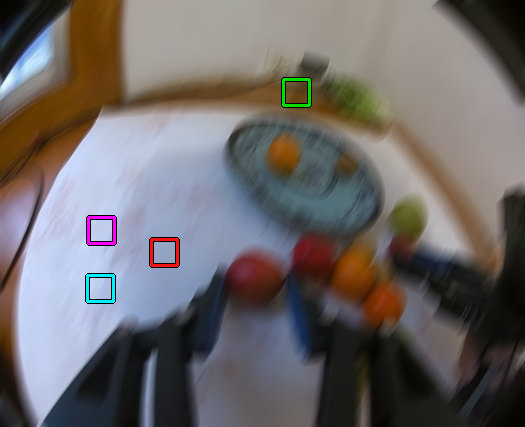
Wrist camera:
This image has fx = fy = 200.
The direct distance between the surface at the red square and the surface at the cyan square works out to 57 millimetres.
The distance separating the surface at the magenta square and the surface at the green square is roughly 491 millimetres.
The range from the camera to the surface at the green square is 410 millimetres.
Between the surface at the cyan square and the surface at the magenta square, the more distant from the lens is the surface at the magenta square.
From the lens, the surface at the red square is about 131 millimetres away.
